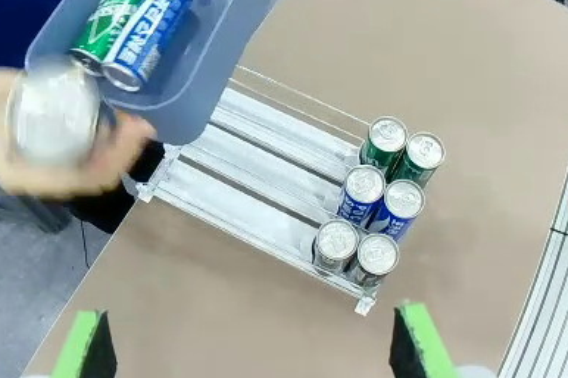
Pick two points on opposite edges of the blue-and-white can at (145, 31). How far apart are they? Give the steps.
Actual size ≈ 5.2 cm
Edge pixels: (129, 21), (168, 45)
Apparent size = sqrt((168 - 129)^2 + (45 - 21)^2) = 46 px
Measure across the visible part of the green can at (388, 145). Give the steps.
Actual size ≈ 5.0 cm
Edge pixels: (367, 136), (402, 151)
Apparent size = sqrt((402 - 367)^2 + (151 - 136)^2) = 38 px
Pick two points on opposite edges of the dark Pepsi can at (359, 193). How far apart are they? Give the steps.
Actual size ≈ 4.7 cm
Edge pixels: (343, 185), (377, 202)
Apparent size = sqrt((377 - 343)^2 + (202 - 185)^2) = 38 px
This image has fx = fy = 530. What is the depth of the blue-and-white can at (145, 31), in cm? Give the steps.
Distance = focal length * actual size / apparent size = 530 * 5.2 / 46 = 59.9 cm
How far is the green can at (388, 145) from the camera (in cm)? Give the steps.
Distance = focal length * actual size / apparent size = 530 * 5.0 / 38 = 69.7 cm
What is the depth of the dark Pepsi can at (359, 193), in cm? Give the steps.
Distance = focal length * actual size / apparent size = 530 * 4.7 / 38 = 65.6 cm
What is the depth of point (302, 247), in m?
0.750
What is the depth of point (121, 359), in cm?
69.1
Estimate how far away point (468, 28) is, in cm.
92.0
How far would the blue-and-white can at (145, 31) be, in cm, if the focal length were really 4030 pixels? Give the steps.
Distance = focal length * actual size / apparent size = 4030 * 5.2 / 46 = 455.6 cm
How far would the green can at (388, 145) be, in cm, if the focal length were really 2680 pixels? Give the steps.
Distance = focal length * actual size / apparent size = 2680 * 5.0 / 38 = 352.6 cm
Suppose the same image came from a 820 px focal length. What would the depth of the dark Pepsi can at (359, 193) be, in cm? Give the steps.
Distance = focal length * actual size / apparent size = 820 * 4.7 / 38 = 101.4 cm
